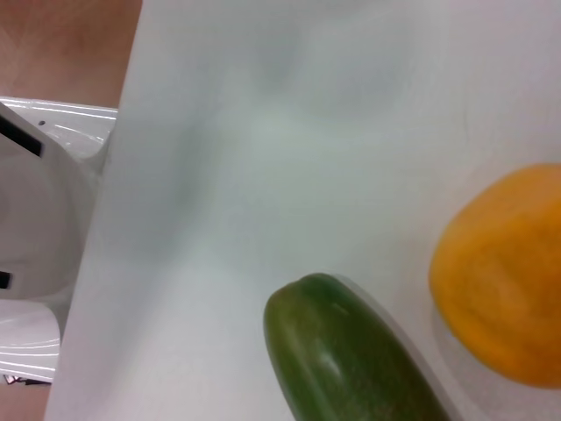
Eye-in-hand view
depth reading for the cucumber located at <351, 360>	17.0 centimeters
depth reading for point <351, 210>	22.6 centimeters
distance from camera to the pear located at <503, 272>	16.1 centimeters
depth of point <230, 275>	22.5 centimeters
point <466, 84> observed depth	23.3 centimeters
